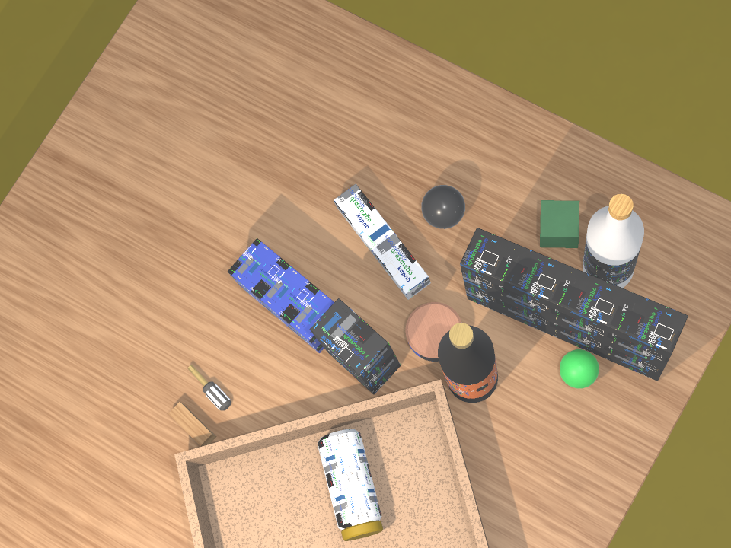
In this photo, does the box located at (382, 241) lie less than 0.86 meters from the point the shot was taken from?

No

Along the viewing direction, how far away is the block located at (560, 224)? Answer in m.

1.86 meters

Give the depth of the ball located at (443, 206) relative to the camera. Answer in m.

1.89 meters

How far does the camera sit from the spot at (393, 403)? Answer in m.

1.82 meters

Checking: how far is the spot at (583, 536) from my camera right now? Answer in m.

1.80 meters

The spot at (700, 472) — depth? Answer in m.

2.62 meters

